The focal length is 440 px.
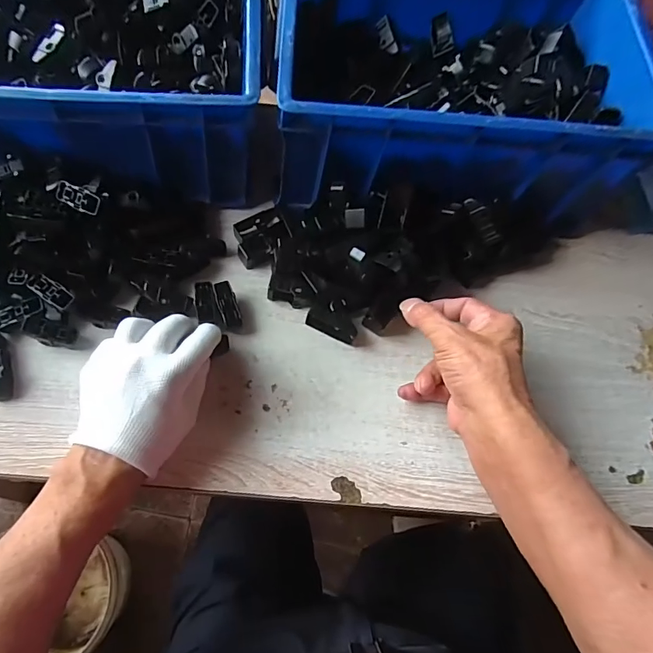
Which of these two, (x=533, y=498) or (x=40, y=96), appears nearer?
(x=533, y=498)

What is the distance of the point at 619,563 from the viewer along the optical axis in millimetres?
282

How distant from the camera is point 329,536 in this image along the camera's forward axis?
1.04 metres

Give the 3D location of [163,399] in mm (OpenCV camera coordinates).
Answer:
(-122, 56, 307)

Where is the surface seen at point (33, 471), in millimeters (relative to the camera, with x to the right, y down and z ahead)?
(-245, 122, 323)

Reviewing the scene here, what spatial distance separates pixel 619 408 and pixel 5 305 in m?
0.57

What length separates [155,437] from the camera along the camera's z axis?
0.31m

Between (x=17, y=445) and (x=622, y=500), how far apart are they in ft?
1.69

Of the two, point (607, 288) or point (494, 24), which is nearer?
point (607, 288)

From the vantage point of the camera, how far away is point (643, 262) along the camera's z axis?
0.54m

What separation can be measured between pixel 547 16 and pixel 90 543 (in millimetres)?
709

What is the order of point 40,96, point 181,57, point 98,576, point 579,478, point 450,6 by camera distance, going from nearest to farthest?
point 579,478 < point 40,96 < point 181,57 < point 450,6 < point 98,576

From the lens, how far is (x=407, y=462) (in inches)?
15.24

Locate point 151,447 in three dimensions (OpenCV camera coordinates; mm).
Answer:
(-133, 93, 309)

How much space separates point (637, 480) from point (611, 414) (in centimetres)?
5.9

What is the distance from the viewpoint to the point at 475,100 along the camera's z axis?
50.7 cm

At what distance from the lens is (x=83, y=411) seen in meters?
0.32

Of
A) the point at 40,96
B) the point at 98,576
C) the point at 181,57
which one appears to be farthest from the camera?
the point at 98,576

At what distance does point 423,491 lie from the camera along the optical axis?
37.8 cm

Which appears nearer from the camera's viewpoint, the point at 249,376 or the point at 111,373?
the point at 111,373

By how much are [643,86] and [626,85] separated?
0.03 m

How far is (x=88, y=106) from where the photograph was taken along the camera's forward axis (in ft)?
1.16

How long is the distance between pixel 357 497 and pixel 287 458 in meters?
0.07
